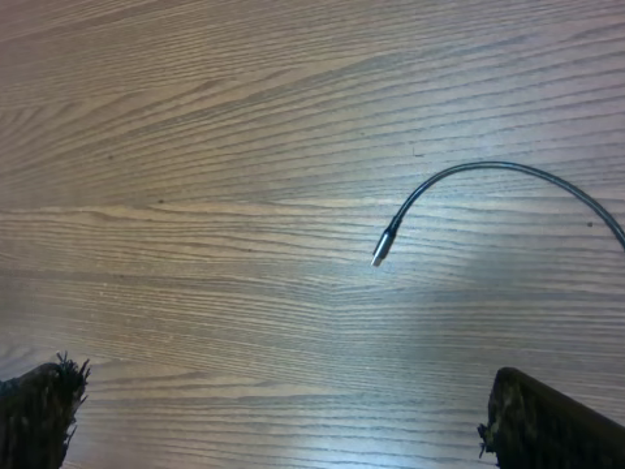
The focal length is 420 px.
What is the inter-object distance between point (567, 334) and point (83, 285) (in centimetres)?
45.5

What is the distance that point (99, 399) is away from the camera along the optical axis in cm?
44.0

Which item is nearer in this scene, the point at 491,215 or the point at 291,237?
the point at 491,215

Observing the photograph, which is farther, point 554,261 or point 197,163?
point 197,163

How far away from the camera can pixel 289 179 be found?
1.241ft

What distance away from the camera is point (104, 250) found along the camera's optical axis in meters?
0.440

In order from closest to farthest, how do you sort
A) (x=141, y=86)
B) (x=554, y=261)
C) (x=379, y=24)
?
(x=554, y=261) → (x=379, y=24) → (x=141, y=86)

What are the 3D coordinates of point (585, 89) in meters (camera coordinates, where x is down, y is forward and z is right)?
(-0.104, 0.312, 0.195)

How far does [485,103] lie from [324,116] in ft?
0.419

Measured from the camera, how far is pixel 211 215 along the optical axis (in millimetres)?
402

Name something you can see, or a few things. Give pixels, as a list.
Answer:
- cable (499, 166)

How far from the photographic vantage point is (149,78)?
0.426 metres

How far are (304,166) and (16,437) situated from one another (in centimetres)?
32.2

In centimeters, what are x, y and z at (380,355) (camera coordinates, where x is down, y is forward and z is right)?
(9.9, 35.3, 5.6)

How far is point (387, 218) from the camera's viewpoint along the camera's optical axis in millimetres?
353

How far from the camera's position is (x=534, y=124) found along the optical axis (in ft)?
1.055

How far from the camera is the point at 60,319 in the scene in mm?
458

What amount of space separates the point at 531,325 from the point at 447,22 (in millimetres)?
242
